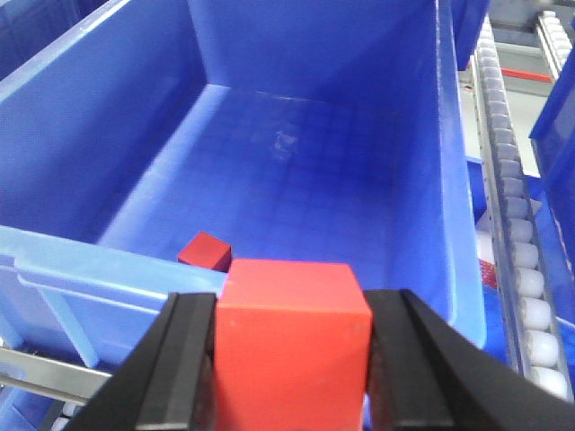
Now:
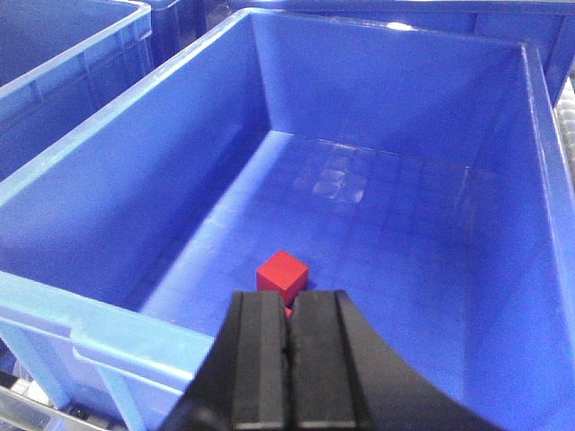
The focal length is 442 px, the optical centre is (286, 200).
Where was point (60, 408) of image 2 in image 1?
[15, 348]
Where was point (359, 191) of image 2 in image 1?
[294, 139]
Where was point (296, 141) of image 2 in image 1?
[233, 94]
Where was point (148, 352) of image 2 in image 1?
[87, 271]
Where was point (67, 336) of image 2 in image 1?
[11, 265]
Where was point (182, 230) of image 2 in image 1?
[123, 182]
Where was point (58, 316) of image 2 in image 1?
[1, 248]
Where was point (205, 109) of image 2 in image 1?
[137, 62]
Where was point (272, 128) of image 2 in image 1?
[209, 82]
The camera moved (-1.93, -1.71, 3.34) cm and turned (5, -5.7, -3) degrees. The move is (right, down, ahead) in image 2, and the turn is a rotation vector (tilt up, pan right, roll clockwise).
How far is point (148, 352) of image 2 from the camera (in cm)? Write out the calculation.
In image 1: (87, 271)
Lens distortion: small
With the camera's turn undone = (87, 271) rotated by (-5, 5.7, 3) degrees = (131, 298)
Shift in y = 298 - 352 = -54 px
Pixels from centre = 298 - 200 = 98 px
Depth = (focal length * move down - pixels from centre * move ahead) / shift = (442 * (-1.71) - 98 * 3.34) / (-54) = (-755.82 - 327.32) / (-54) = -1083.14 / (-54) = 20.1 cm
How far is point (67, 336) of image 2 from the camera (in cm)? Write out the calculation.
In image 1: (11, 265)
Lens distortion: small
With the camera's turn undone = (11, 265) rotated by (-5, 5.7, 3) degrees = (61, 287)
Shift in y = 287 - 336 = -49 px
Pixels from centre = 287 - 200 = 87 px
Depth = (focal length * move down - pixels from centre * move ahead) / shift = (442 * (-1.71) - 87 * 3.34) / (-49) = (-755.82 - 290.58) / (-49) = -1046.4 / (-49) = 21.4 cm
